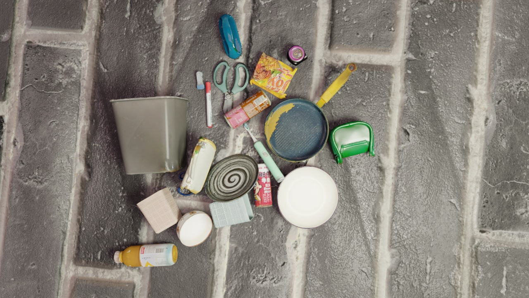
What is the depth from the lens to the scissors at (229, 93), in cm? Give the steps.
Edge pixels: (224, 60), (224, 113)
Physical span parallel to the image plane ≈ 16.7 cm
Apparent span = 113 − 60 = 53 px
Focal length ≈ 380 px
Depth = focal length × physical span ÷ apparent span = 380 × 16.7 ÷ 53 = 119.7 cm
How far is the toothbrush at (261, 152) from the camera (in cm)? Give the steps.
Edge pixels: (243, 123), (281, 181)
Physical span parallel to the image plane ≈ 21.2 cm
Apparent span = √((281 − 243)² + (181 − 123)²) = 69 px
Depth = focal length × physical span ÷ apparent span = 380 × 21.2 ÷ 69 = 116.8 cm
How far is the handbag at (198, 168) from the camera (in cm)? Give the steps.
Edge pixels: (210, 140), (190, 192)
Physical span parallel to the image plane ≈ 16.5 cm
Apparent span = √((210 − 190)² + (192 − 140)²) = 56 px
Depth = focal length × physical span ÷ apparent span = 380 × 16.5 ÷ 56 = 112.0 cm
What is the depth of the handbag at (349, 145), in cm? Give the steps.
Edge pixels: (331, 146), (373, 136)
Physical span parallel to the image plane ≈ 13.3 cm
Apparent span = √((373 − 331)² + (146 − 136)²) = 43 px
Depth = focal length × physical span ÷ apparent span = 380 × 13.3 ÷ 43 = 117.5 cm
